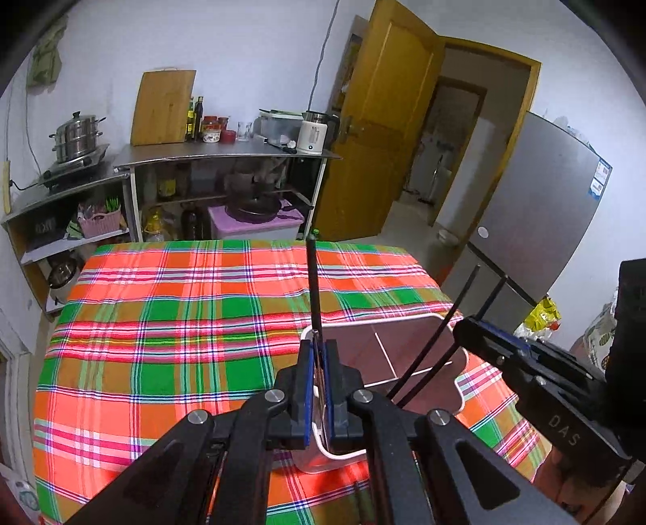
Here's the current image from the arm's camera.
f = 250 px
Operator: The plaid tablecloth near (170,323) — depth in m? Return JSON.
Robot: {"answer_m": 0.286}
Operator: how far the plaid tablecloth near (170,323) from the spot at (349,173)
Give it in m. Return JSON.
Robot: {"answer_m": 1.537}
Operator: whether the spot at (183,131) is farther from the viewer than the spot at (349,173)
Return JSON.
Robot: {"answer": false}
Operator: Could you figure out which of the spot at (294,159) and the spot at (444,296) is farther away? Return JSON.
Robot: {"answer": "spot at (294,159)"}
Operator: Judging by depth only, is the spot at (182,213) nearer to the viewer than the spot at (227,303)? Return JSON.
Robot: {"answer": false}
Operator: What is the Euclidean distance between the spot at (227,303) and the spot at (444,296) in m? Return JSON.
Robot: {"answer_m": 0.429}
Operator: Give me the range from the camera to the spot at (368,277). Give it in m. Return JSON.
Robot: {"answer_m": 0.490}
